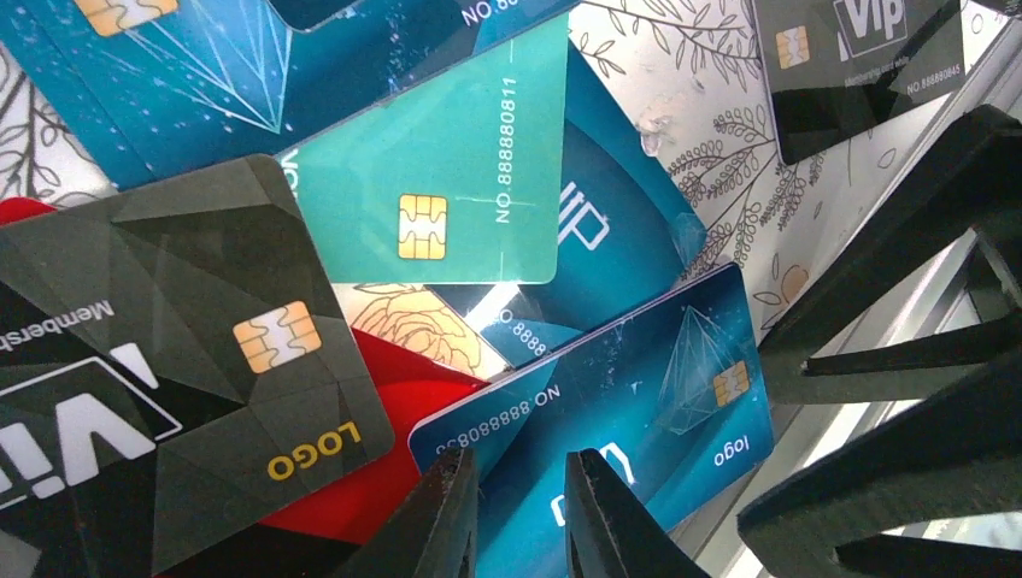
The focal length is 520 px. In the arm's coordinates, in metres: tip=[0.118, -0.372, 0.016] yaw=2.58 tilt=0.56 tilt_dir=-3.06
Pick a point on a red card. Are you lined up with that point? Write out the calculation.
Red card: pixel (376, 488)
Where the gripper would land: (504, 458)
Error right in the picture ≈ -0.024 m
Error up in the picture ≈ -0.001 m
Picture right, in the arm's axes = (cos(yaw), sin(yaw)) = (cos(2.58), sin(2.58)) = (-0.846, 0.533)
Picture up, in the arm's axes = (-sin(yaw), cos(yaw)) = (-0.533, -0.846)
Move = error right × picture right + error up × picture up = -0.024 × (-0.846, 0.533) + (-0.001) × (-0.533, -0.846) = (0.021, -0.012) m
Target = tip + move = (0.118, -0.372) + (0.021, -0.012) = (0.139, -0.384) m
Length of the move = √(0.021² + (-0.012)²) = 0.024 m
Lined up (within 0.02 m)? 0.024 ≥ 0.02, so no
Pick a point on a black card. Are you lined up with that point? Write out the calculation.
Black card: pixel (181, 337)
Where the gripper would land: (504, 458)
Error right in the picture ≈ -0.053 m
Error up in the picture ≈ 0.029 m
Picture right, in the arm's axes = (cos(yaw), sin(yaw)) = (cos(2.58), sin(2.58)) = (-0.846, 0.533)
Picture up, in the arm's axes = (-sin(yaw), cos(yaw)) = (-0.533, -0.846)
Move = error right × picture right + error up × picture up = -0.053 × (-0.846, 0.533) + 0.029 × (-0.533, -0.846) = (0.029, -0.053) m
Target = tip + move = (0.118, -0.372) + (0.029, -0.053) = (0.147, -0.425) m
Length of the move = √(0.029² + (-0.053)²) = 0.060 m
Lined up (within 0.02 m)? 0.060 ≥ 0.02, so no
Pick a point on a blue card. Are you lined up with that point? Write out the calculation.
Blue card: pixel (651, 397)
Where the gripper would land: (504, 458)
Error right in the picture ≈ 0.036 m
Error up in the picture ≈ 0.007 m
Picture right, in the arm's axes = (cos(yaw), sin(yaw)) = (cos(2.58), sin(2.58)) = (-0.846, 0.533)
Picture up, in the arm's axes = (-sin(yaw), cos(yaw)) = (-0.533, -0.846)
Move = error right × picture right + error up × picture up = 0.036 × (-0.846, 0.533) + 0.007 × (-0.533, -0.846) = (-0.034, 0.013) m
Target = tip + move = (0.118, -0.372) + (-0.034, 0.013) = (0.084, -0.359) m
Length of the move = √((-0.034)² + 0.013²) = 0.036 m
Lined up (within 0.02 m)? 0.036 ≥ 0.02, so no
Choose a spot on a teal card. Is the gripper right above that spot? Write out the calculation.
Teal card: pixel (446, 181)
Where the gripper would land: (504, 458)
Error right in the picture ≈ -0.010 m
Error up in the picture ≈ 0.054 m
Picture right, in the arm's axes = (cos(yaw), sin(yaw)) = (cos(2.58), sin(2.58)) = (-0.846, 0.533)
Picture up, in the arm's axes = (-sin(yaw), cos(yaw)) = (-0.533, -0.846)
Move = error right × picture right + error up × picture up = -0.010 × (-0.846, 0.533) + 0.054 × (-0.533, -0.846) = (-0.020, -0.051) m
Target = tip + move = (0.118, -0.372) + (-0.020, -0.051) = (0.098, -0.423) m
Length of the move = √((-0.020)² + (-0.051)²) = 0.055 m
Lined up (within 0.02 m)? 0.055 ≥ 0.02, so no
